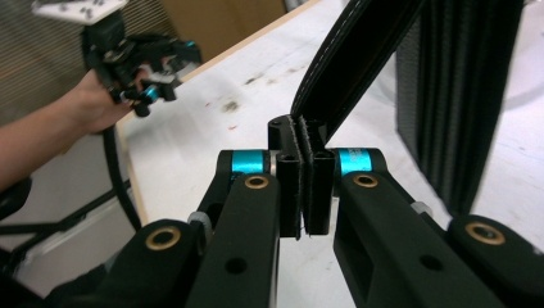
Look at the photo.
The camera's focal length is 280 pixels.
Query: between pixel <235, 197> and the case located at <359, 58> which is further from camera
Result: The case located at <359, 58>.
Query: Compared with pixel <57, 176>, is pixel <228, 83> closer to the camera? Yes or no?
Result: Yes.
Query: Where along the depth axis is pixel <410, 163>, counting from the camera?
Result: 0.251 meters.
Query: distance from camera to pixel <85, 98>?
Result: 0.354 meters.
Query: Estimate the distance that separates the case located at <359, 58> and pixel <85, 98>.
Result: 0.372 meters.
